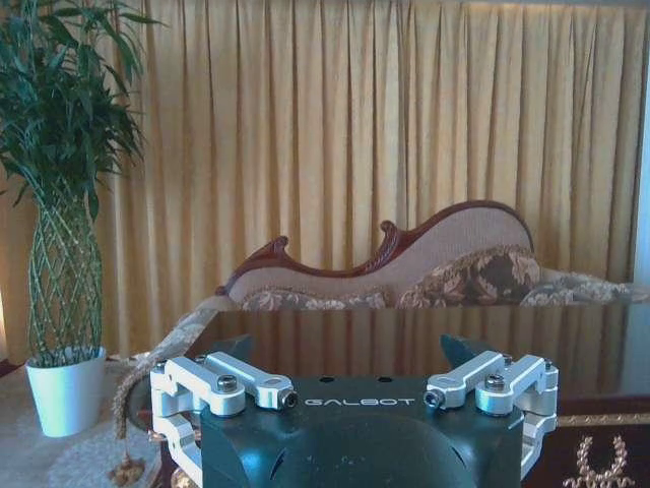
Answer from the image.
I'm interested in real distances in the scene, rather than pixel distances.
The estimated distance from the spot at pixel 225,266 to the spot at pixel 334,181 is 0.90 metres.
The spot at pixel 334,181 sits 2.58 metres from the camera.
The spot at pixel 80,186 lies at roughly 1.85 metres from the camera.
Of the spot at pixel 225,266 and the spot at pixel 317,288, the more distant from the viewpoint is the spot at pixel 225,266.
